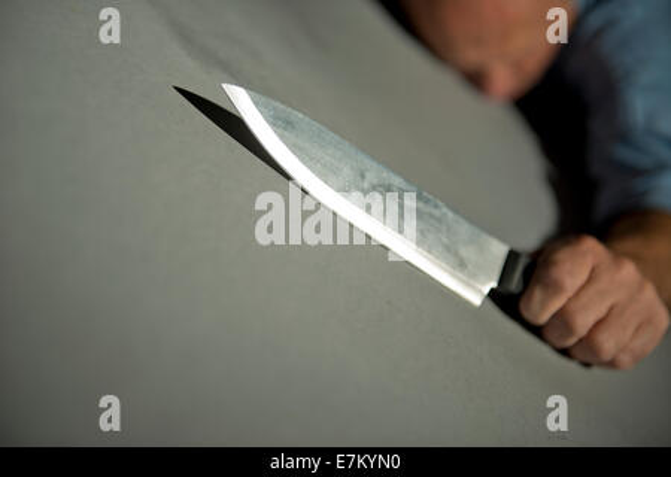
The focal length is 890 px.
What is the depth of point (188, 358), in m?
0.474
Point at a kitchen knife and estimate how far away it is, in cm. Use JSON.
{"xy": [366, 176], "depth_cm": 51.7}
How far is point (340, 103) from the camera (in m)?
0.607
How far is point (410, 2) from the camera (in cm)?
68.9
